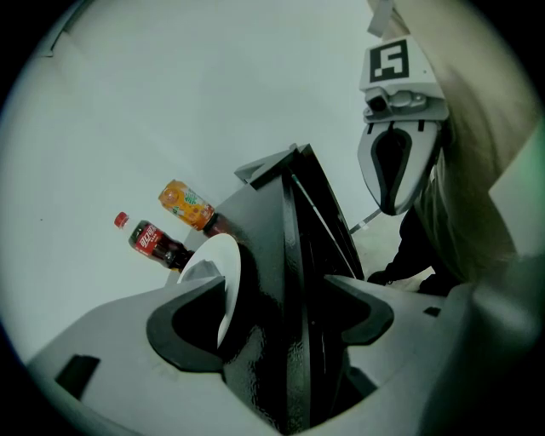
Q: Is distance camera to point (302, 152) smaller than 11 centimetres? True or false?
A: false
Q: Which is closer: point (370, 163), point (341, 289)?
A: point (341, 289)
Q: how far is it point (302, 152) to point (331, 109)
[cm] Leave out the unit.
A: 50.7
Q: Which one's further back, point (232, 123) or point (295, 138)?
A: point (295, 138)
Q: How much distance separates the camera from point (198, 146) (cm)? Leave out the unit.
A: 43.6
Q: How far back from the lens is point (331, 109) (cm)? Leave out the unit.
A: 46.1
Q: Give an estimate of the distance between point (198, 146) and point (370, 163). [cm] Leave out the unit.
A: 57.0
Q: Quick check: how far is point (341, 289) from point (295, 138) (cm)? Leave out the unit.
A: 59.1
